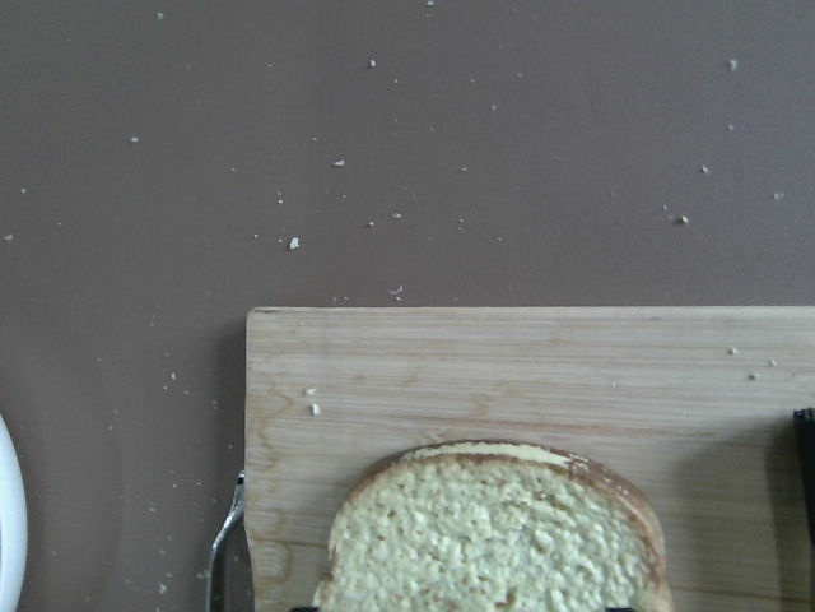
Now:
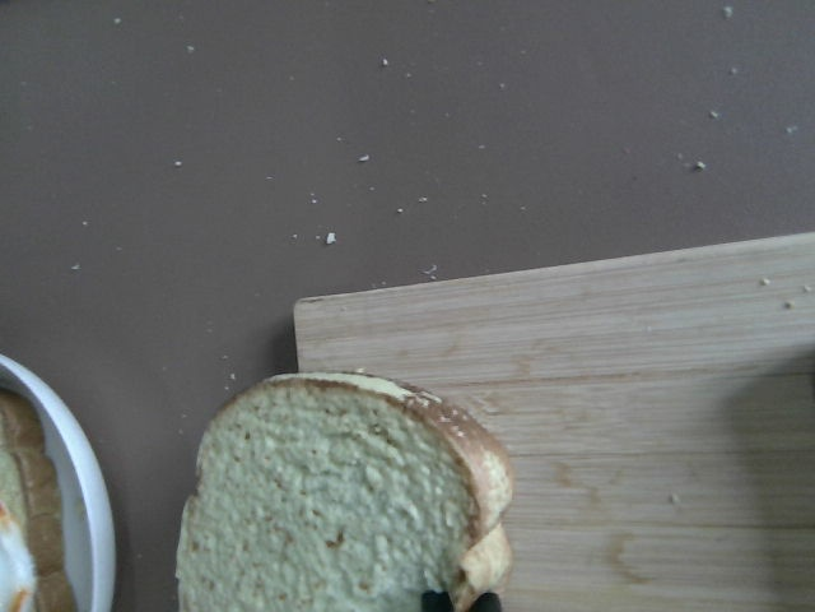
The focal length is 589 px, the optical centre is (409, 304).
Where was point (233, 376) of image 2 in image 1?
[174, 376]
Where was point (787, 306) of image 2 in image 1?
[751, 378]
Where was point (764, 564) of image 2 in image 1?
out of view
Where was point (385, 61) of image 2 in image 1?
[372, 63]
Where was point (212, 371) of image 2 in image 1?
[151, 368]
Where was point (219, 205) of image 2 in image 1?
[176, 191]
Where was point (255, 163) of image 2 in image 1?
[219, 151]
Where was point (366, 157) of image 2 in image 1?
[341, 162]
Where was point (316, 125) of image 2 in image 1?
[290, 119]
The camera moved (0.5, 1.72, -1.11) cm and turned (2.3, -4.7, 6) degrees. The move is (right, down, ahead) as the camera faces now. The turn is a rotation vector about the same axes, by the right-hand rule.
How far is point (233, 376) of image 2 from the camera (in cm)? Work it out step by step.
Match in image 1: (174, 376)
Lens distortion: small
Corrected for the turn = (174, 376) rotated by (-2.3, 4.7, -6) degrees = (237, 419)
Parallax in y = 419 - 376 = 43 px
Pixels from centre = 419 - 304 = 115 px
Depth = (focal length · move down - pixels from centre · move ahead) / parallax = (589 · 1.72 - 115 · (-1.11)) / 43 = (1013.08 - (-127.65)) / 43 = 1140.73 / 43 = 26.5 cm
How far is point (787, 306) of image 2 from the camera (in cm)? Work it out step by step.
Match in image 1: (751, 378)
Lens distortion: small
Corrected for the turn = (751, 378) rotated by (-2.3, 4.7, -6) degrees = (828, 366)
Parallax in y = 366 - 306 = 60 px
Pixels from centre = 366 - 304 = 62 px
Depth = (focal length · move down - pixels from centre · move ahead) / parallax = (589 · 1.72 - 62 · (-1.11)) / 60 = (1013.08 - (-68.82)) / 60 = 1081.9 / 60 = 18.0 cm
